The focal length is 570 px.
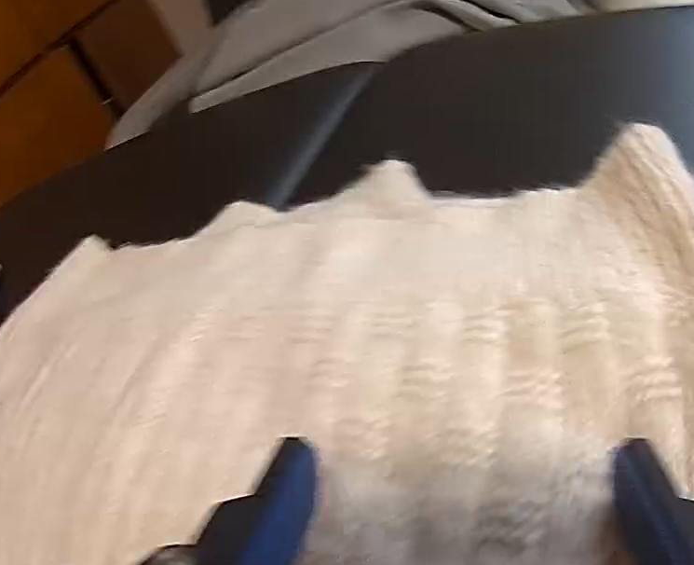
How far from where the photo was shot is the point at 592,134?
0.266m

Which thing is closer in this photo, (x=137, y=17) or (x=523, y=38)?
(x=523, y=38)

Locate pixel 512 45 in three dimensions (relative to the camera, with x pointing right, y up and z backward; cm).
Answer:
(11.4, 17.3, -37.8)

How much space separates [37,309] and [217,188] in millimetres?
162

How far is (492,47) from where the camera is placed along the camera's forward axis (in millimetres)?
390

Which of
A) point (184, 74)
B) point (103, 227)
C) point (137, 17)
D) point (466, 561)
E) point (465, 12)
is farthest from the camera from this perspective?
point (137, 17)

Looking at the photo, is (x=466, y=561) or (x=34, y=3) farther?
(x=34, y=3)

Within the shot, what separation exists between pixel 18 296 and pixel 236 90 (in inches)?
17.34

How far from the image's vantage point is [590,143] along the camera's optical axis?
0.859 feet

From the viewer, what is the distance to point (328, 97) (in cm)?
45.5

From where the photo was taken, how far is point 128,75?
1373mm

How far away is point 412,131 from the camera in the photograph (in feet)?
1.148

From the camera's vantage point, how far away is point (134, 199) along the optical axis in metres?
0.513

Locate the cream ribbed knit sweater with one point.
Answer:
(426,350)

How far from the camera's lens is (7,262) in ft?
2.024

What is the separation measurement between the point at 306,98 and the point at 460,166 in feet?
0.744

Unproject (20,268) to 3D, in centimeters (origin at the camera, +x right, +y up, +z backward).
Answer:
(-37.0, 1.7, -57.2)

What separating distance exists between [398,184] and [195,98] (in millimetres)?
709
